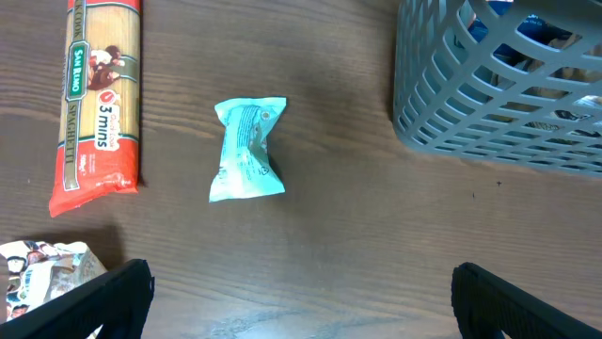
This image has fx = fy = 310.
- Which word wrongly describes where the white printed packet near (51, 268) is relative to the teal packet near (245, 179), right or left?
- Right
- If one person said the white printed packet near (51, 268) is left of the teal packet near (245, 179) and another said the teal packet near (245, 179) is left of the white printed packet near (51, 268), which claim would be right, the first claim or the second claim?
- The first claim
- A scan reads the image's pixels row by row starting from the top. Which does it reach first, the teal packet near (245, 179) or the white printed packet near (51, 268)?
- The teal packet
